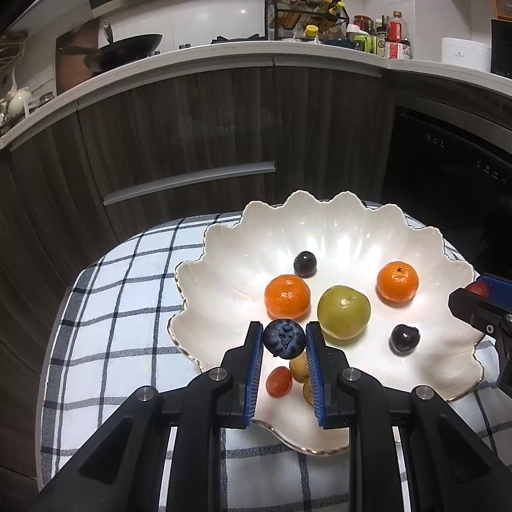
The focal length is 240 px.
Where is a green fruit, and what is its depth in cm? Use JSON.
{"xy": [342, 307], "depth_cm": 19.3}
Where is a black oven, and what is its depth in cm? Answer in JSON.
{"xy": [465, 187], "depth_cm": 46.3}
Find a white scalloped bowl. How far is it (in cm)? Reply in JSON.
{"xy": [351, 239], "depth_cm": 29.4}
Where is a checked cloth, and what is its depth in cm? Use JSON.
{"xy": [112, 344], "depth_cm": 20.4}
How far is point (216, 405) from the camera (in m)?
0.064
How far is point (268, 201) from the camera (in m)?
0.797
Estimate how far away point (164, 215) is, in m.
0.720
